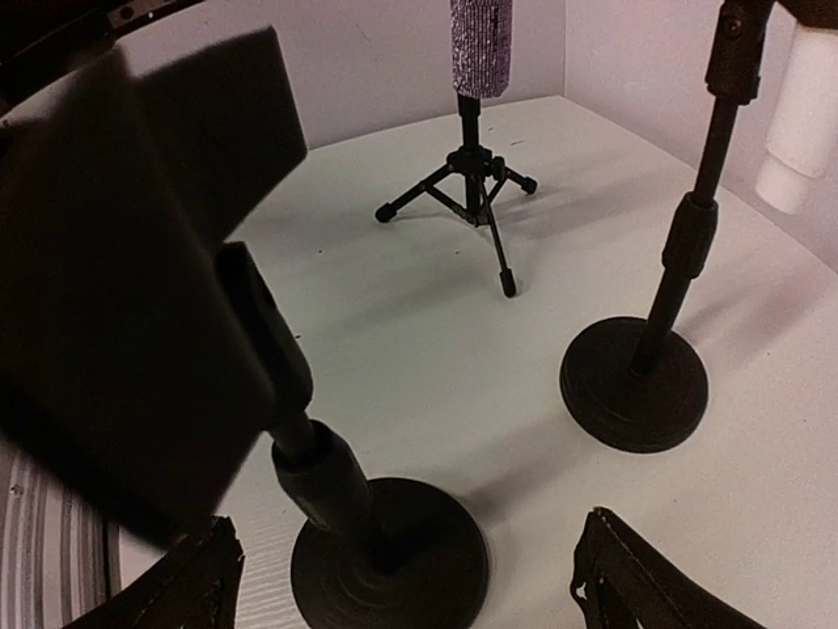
Which side of the round-based stand seen at [635, 413] is the black stand seen at [473, 160] on in the image, left or right?
Answer: left
State whether the fingertips appear to the right or left of the microphone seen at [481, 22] in the image.
Answer: left
Should the gripper move down or up in the image to stay away from the microphone?
Answer: down
Given the round-based stand seen at [635, 413], is the black stand seen at [473, 160] down or up from it in the picture?
Answer: up
Suppose the black stand seen at [473, 160] doesn't move. Would the microphone have to travel farther from the camera or closer to the camera to reach it?
Answer: farther
Using the black stand seen at [473, 160] as the baseline, is the round-based stand seen at [635, 413] closer to the camera or farther from it?
Answer: closer
